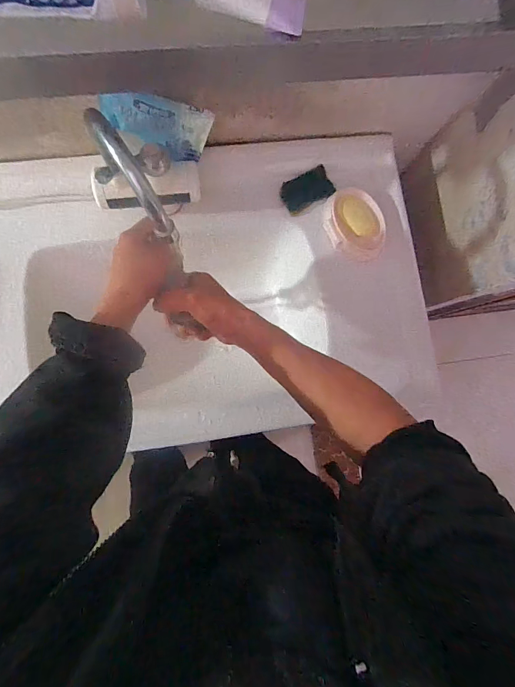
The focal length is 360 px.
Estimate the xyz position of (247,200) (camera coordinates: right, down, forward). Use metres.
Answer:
(-0.016, -0.242, 0.593)

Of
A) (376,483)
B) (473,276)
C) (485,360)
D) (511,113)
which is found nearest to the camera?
(376,483)

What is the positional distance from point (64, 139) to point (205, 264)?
0.895 feet

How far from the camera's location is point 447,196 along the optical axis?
0.622 metres

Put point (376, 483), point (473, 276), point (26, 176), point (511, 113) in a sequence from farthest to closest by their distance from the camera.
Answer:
point (473, 276) → point (26, 176) → point (511, 113) → point (376, 483)

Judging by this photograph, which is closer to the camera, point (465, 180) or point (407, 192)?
point (465, 180)

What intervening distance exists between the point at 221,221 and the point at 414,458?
456mm

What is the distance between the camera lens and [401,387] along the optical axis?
0.601 metres

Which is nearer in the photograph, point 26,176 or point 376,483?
point 376,483

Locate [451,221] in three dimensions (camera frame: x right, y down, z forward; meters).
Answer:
(0.333, -0.211, 0.623)

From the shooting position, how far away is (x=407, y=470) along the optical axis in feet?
1.118

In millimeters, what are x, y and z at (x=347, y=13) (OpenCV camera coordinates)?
(106, -387, 409)

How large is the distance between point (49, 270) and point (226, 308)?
0.328 metres

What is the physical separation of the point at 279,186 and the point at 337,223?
11.5 centimetres

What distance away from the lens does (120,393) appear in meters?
0.358

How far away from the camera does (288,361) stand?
40.6 centimetres

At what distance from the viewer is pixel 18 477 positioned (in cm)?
27.7

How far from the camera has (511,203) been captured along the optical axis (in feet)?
1.643

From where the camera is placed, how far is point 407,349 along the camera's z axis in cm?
59.8

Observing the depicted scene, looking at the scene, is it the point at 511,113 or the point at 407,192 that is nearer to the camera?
the point at 511,113

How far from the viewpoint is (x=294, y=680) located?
293mm

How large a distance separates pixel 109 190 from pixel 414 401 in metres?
0.573

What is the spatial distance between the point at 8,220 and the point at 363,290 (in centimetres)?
58.7
